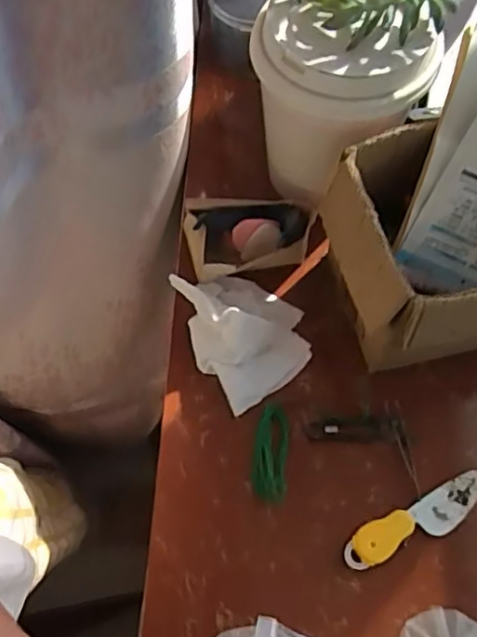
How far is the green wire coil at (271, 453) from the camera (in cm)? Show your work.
Opposite edges: (274, 403), (266, 502)
Physical size parallel to the image plane ≈ 8.4 cm
Size in the image = √((274 - 266)² + (502 - 403)²) = 99 px
Focal length ≈ 620 px
Depth = focal length × physical size / size in the image = 620 × 8.4 / 99 = 52.6 cm
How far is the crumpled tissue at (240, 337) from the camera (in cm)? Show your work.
Opposite edges: (199, 283), (242, 415)
Physical size parallel to the image plane ≈ 12.3 cm
Size in the image = √((242 - 199)² + (415 - 283)²) = 139 px
Depth = focal length × physical size / size in the image = 620 × 12.3 / 139 = 54.9 cm
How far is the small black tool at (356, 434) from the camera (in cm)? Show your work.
Opposite edges: (307, 426), (418, 484)
Physical size parallel to the image plane ≈ 10.7 cm
Size in the image = √((418 - 307)² + (484 - 426)²) = 125 px
Depth = focal length × physical size / size in the image = 620 × 10.7 / 125 = 53.1 cm
